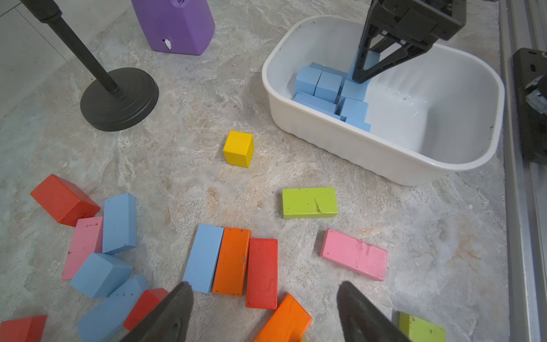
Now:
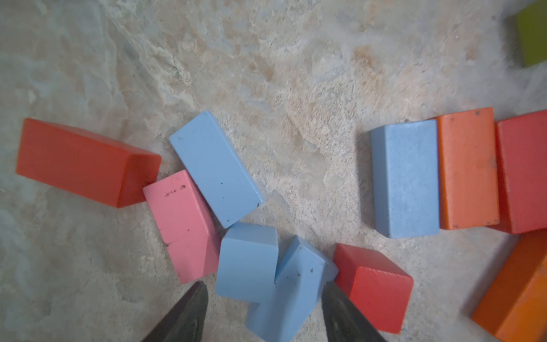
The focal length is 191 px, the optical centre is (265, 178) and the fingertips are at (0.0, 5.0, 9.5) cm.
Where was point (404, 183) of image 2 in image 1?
[198, 256]
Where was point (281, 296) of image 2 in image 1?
[106, 306]
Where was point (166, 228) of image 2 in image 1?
[74, 243]
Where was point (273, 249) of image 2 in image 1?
[110, 267]
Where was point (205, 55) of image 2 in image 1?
[146, 170]
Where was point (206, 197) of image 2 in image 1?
[103, 233]
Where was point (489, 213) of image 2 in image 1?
[235, 288]
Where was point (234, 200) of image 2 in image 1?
[115, 239]
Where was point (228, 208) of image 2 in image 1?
[110, 242]
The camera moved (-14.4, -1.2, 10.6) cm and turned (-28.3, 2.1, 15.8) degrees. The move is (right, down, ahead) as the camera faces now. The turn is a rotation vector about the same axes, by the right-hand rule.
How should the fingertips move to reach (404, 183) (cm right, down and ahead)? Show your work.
Same point in image 1: (198, 256)
Lens distortion: small
Without the rotation = (198, 256) rotated by (28.3, -2.1, -15.8) degrees = (206, 174)
Parallax in x = 206 − 404 = -198 px
Pixels from centre = 206 − 265 = -59 px
Depth = (focal length × move right − pixels from centre × move ahead) / parallax = (191 × (-14.4) − (-59) × 10.6) / (-198) = (-2750.4 − (-625.4)) / (-198) = -2125 / (-198) = 10.7 cm
Right of the camera = (x − centre x) × depth / focal length = (404 − 265) × 10.7 / 191 = 7.8 cm
Down from the camera = (y − centre y) × depth / focal length = (183 − 178) × 10.7 / 191 = 0.3 cm
From the fingertips = (right, down, depth) − fingertips = (7.8, 0.3, 10.7) − (0.0, 5.0, 9.5) = (7.8, -4.7, 1.2) cm
Would closing now pinch that exact spot? no
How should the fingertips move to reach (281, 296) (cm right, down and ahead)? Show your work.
Same point in image 1: (106, 306)
Lens distortion: small
Without the rotation = (106, 306) rotated by (28.3, -2.1, -15.8) degrees = (151, 229)
Parallax in x = 151 − 281 = -130 px
Pixels from centre = 151 − 265 = -114 px
Depth = (focal length × move right − pixels from centre × move ahead) / parallax = (191 × (-14.4) − (-114) × 10.6) / (-130) = (-2750.4 − (-1208.4)) / (-130) = -1542 / (-130) = 11.9 cm
Right of the camera ≈ 1.0 cm
Down from the camera ≈ 6.9 cm
From the fingertips = (right, down, depth) − fingertips = (1.0, 6.9, 11.9) − (0.0, 5.0, 9.5) = (1.0, 1.9, 2.4) cm
Would closing now pinch that exact spot? no
